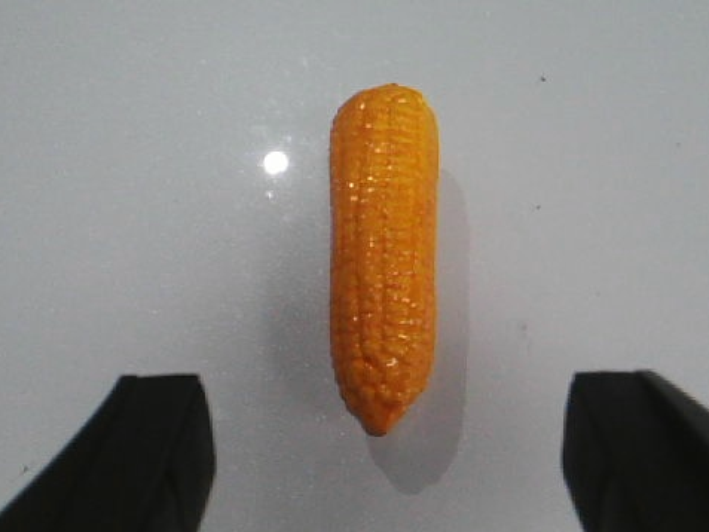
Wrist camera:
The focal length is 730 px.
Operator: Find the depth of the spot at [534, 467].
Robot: about 10.6 inches
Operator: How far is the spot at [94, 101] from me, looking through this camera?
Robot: about 13.9 inches
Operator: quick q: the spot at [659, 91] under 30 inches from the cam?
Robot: yes
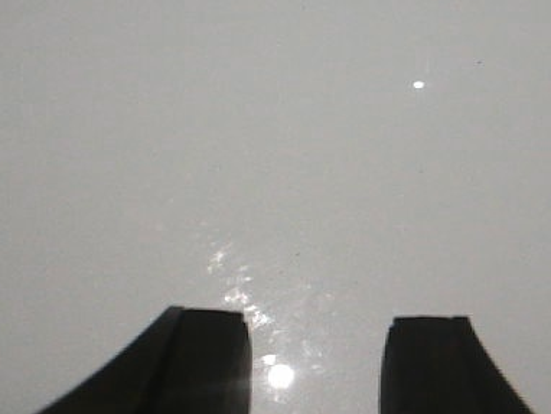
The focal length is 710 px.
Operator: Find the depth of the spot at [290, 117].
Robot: about 21.7 inches
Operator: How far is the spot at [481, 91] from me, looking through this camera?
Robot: about 22.2 inches
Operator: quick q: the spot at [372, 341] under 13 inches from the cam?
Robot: no
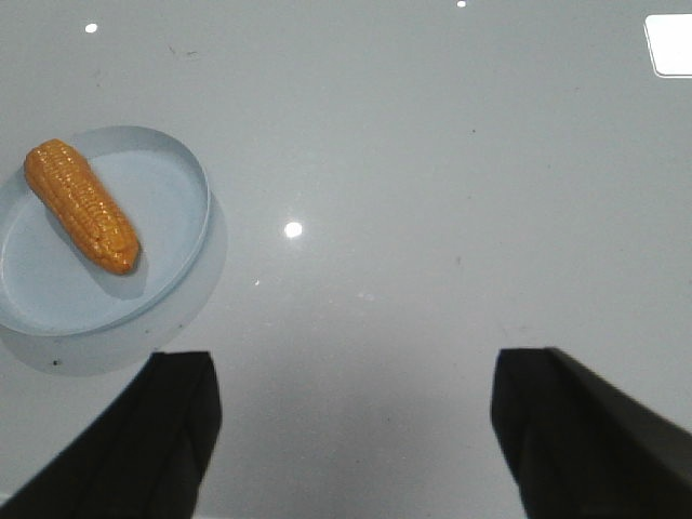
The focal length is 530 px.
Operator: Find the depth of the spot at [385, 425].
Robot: about 12.9 inches
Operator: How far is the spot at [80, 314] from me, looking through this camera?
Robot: about 15.2 inches
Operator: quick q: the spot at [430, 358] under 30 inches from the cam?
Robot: yes
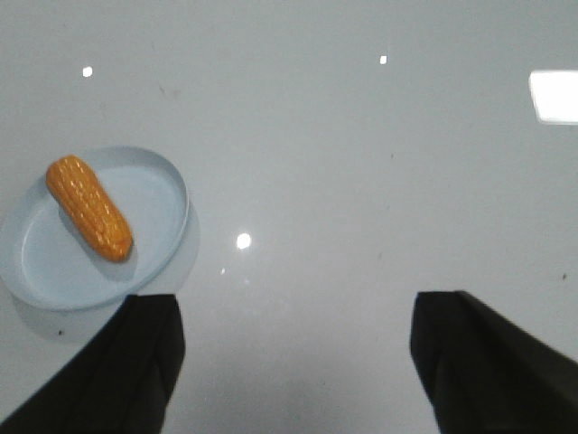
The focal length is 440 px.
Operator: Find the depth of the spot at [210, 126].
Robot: about 20.6 inches
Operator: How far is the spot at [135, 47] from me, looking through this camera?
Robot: about 24.9 inches
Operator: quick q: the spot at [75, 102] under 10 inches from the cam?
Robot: no
